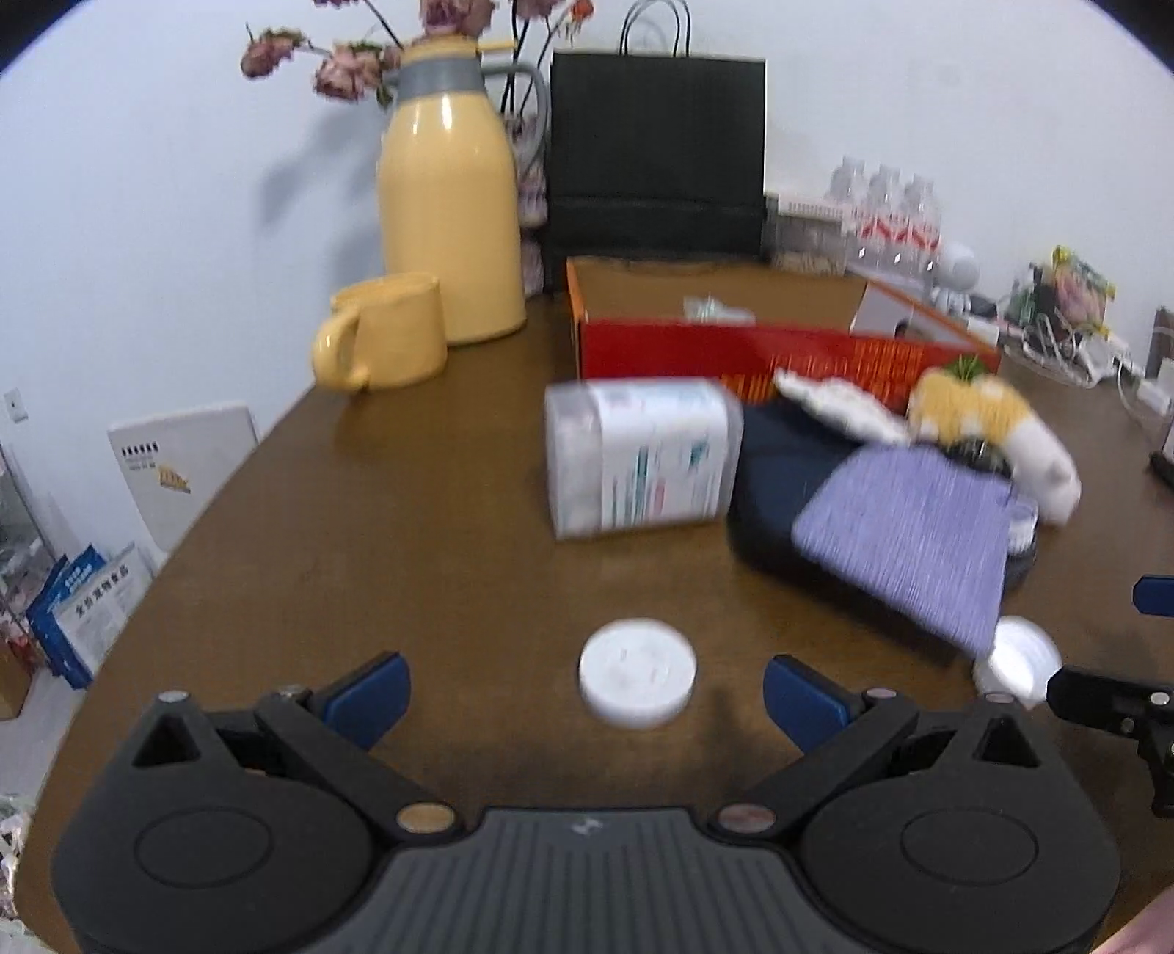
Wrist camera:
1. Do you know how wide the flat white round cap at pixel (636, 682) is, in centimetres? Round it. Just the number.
4
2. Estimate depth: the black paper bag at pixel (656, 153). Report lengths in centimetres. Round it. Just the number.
52
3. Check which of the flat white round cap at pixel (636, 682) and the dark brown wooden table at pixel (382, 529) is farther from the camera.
dark brown wooden table
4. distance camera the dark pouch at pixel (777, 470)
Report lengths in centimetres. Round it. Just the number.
25
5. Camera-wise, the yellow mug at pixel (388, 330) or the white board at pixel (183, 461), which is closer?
yellow mug
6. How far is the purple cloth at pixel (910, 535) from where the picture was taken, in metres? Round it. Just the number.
0.21
